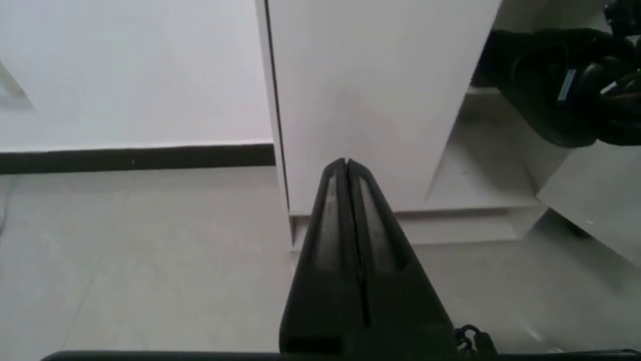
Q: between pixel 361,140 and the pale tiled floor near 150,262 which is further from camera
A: pale tiled floor near 150,262
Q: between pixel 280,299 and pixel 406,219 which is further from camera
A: pixel 406,219
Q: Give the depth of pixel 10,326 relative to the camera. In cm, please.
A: 51.3
